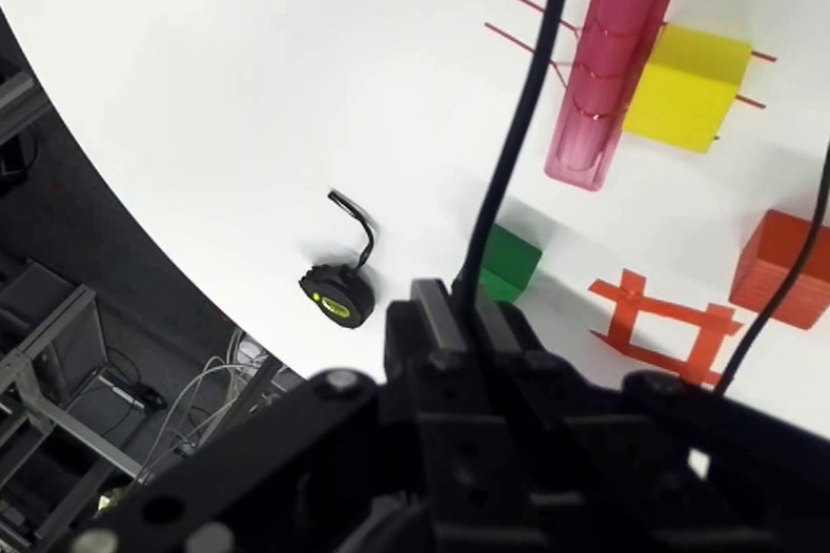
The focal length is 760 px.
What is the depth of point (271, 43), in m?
0.673
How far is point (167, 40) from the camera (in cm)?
75.6
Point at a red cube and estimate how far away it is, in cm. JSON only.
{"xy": [770, 252], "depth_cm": 50.0}
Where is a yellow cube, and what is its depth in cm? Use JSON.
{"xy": [695, 63], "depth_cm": 44.4}
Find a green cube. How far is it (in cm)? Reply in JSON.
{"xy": [513, 254], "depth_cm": 65.7}
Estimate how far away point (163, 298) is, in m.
3.985
